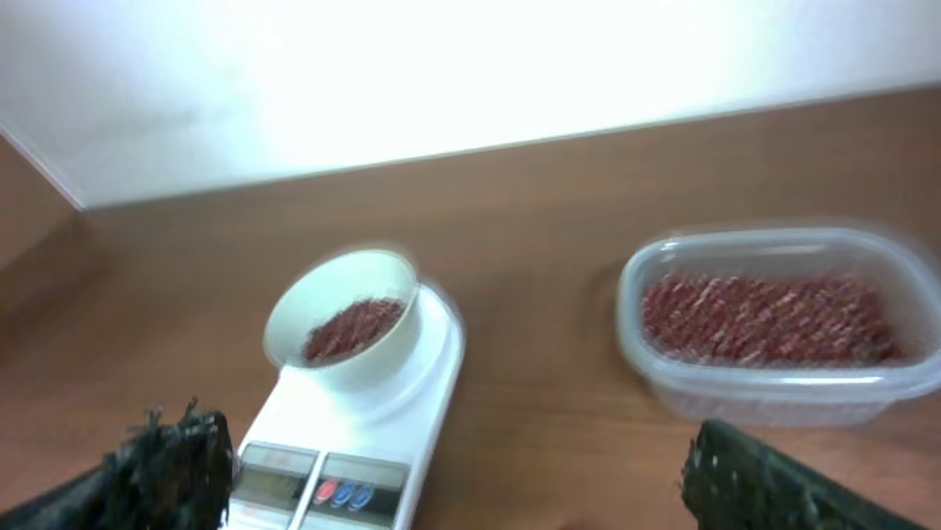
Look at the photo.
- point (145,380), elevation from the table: 0.000 m
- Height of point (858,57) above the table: 0.041 m
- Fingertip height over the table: 0.223 m
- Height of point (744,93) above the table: 0.019 m
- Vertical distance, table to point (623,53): 0.092 m
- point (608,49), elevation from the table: 0.099 m
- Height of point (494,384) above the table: 0.000 m
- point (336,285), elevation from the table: 0.068 m
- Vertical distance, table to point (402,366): 0.046 m
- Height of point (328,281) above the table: 0.074 m
